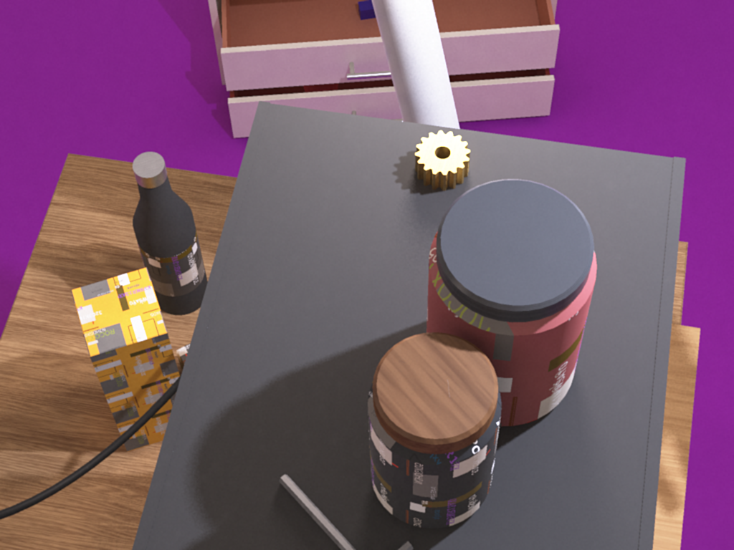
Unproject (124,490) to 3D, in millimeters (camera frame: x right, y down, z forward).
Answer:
(-240, 213, 1407)

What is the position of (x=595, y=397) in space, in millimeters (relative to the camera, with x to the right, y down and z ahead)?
(128, 69, 800)

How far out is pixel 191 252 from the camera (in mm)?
1428

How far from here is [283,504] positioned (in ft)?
2.526

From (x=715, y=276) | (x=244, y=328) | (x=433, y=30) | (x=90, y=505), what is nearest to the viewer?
(x=244, y=328)

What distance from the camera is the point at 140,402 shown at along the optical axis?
53.27 inches

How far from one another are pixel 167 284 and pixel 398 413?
811mm

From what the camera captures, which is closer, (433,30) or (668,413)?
(433,30)

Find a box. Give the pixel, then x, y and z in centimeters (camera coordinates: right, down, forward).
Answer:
[129,351], at (-21.2, 6.8, 127.0)

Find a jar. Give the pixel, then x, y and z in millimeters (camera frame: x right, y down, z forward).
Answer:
(515,288), at (72, 6, 687)

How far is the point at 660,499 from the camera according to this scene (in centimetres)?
139.0

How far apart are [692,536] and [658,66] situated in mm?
952

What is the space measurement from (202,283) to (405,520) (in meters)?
0.770

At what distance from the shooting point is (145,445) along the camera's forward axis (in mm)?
1429

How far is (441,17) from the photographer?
8.636 feet

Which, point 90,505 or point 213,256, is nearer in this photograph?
point 90,505

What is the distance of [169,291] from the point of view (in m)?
1.468

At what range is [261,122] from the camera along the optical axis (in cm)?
90.5

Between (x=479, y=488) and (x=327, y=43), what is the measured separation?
1.817 meters
